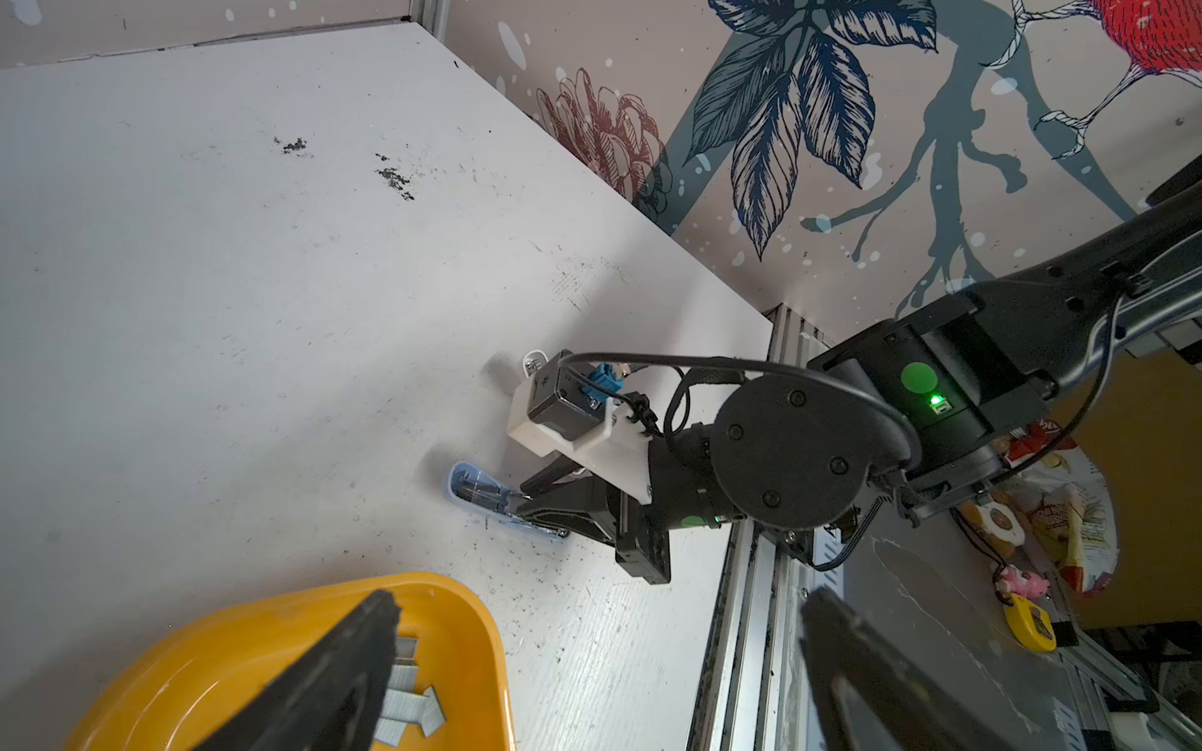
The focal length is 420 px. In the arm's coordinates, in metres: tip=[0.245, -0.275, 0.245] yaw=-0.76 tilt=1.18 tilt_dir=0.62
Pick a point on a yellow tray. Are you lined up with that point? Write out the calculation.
Yellow tray: at (260, 625)
Where the gripper would land if it went straight down: (434, 684)
Error right in the picture ≈ -0.091 m
Error up in the picture ≈ 0.017 m
Picture right, in the arm's axes = (cos(yaw), sin(yaw)) = (cos(-0.76), sin(-0.76)) = (0.725, -0.689)
Picture up, in the arm's axes = (-sin(yaw), cos(yaw)) = (0.689, 0.725)
Move = error right * picture right + error up * picture up = -0.091 * (0.725, -0.689) + 0.017 * (0.689, 0.725) = (-0.054, 0.075) m
New position = tip + move = (0.245, -0.275) + (-0.054, 0.075) = (0.191, -0.200) m
Distance to move = sqrt((-0.054)^2 + 0.075^2) = 0.092 m
Lined up (within 0.02 m)? 0.092 >= 0.02, so no
